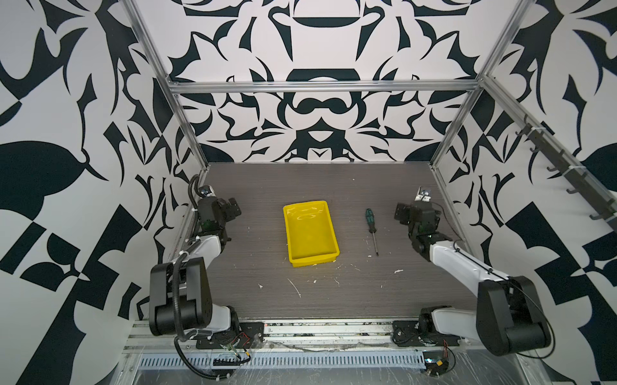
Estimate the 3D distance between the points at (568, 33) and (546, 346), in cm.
74.0
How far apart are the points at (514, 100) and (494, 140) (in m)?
0.145
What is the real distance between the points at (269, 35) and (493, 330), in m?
0.983
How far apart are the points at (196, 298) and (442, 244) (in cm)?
57.0
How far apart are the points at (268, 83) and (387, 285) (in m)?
0.883
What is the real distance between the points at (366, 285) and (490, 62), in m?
0.914
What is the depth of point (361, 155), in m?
1.259
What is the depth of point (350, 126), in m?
1.128
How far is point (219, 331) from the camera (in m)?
0.641
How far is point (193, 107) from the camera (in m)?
1.038
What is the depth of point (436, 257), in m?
0.612
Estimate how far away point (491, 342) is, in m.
0.437
